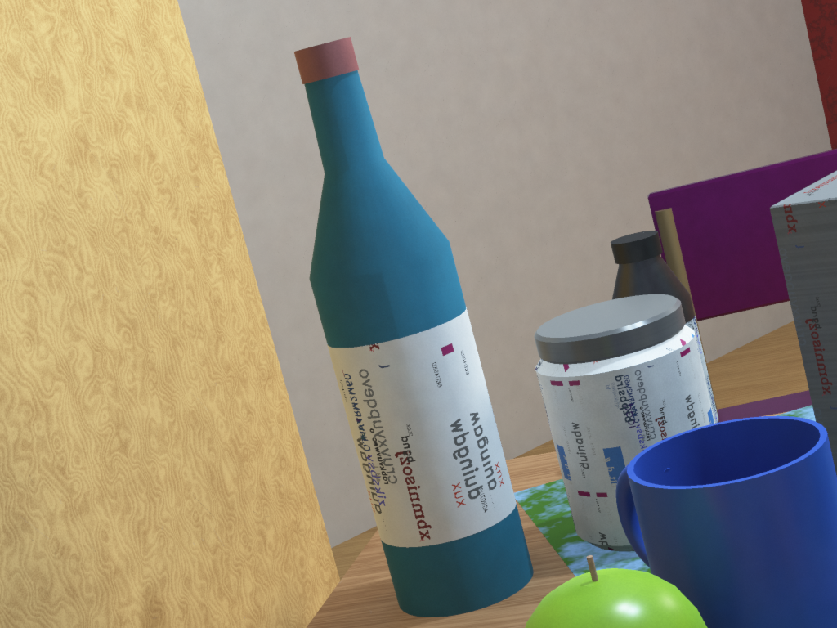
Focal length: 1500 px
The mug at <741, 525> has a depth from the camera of 0.621 m.
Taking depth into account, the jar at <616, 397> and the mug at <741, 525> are 0.171 m apart.
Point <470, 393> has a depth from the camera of 0.777 m.
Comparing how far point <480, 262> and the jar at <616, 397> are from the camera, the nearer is the jar at <616, 397>.
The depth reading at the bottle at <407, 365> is 0.760 m.
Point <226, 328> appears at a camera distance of 0.998 m.
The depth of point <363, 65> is 3.932 m.
